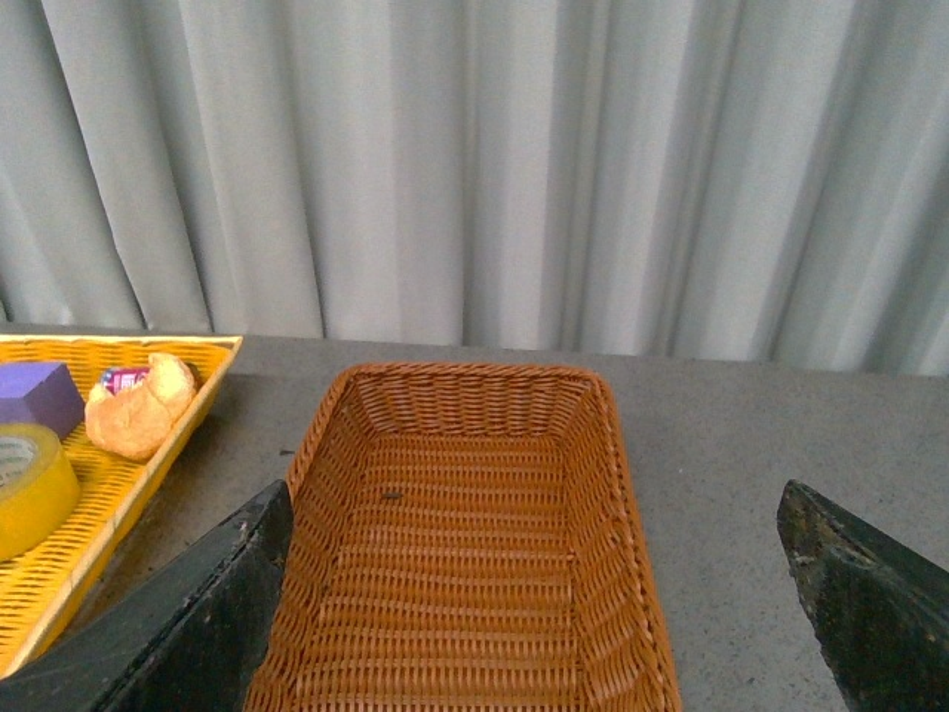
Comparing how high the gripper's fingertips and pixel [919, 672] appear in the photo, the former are higher.
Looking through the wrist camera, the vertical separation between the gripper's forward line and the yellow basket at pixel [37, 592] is 0.266 m down.
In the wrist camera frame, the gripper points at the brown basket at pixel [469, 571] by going down.
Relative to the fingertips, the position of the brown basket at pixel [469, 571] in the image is lower.
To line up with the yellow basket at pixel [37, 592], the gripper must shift left.
